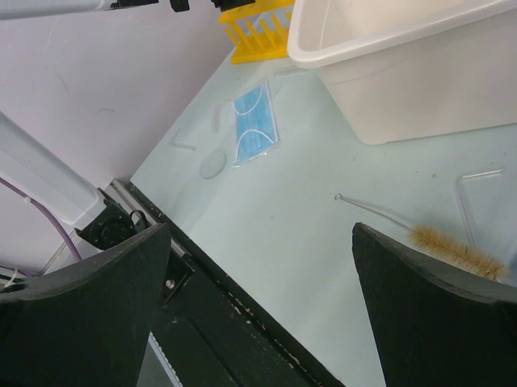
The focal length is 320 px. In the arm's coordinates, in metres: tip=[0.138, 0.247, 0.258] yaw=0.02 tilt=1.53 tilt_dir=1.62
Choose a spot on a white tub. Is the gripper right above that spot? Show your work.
White tub: pixel (414, 68)
Going straight down, the gripper lands at: (390, 332)
Error right in the picture: about 0.102 m
Error up in the picture: about 0.198 m
Picture right, in the arm's axes = (cos(yaw), sin(yaw)) = (cos(0.02), sin(0.02)) = (1.000, 0.020)
Picture up, in the arm's axes = (-sin(yaw), cos(yaw)) = (-0.020, 1.000)
Move = error right * picture right + error up * picture up = 0.102 * (1.000, 0.020) + 0.198 * (-0.020, 1.000) = (0.098, 0.200) m
New position = tip + move = (0.138, 0.247) + (0.098, 0.200) = (0.236, 0.447) m
Distance to move = sqrt(0.098^2 + 0.200^2) = 0.223 m
Lined up (within 0.02 m)? 0.223 >= 0.02, so no
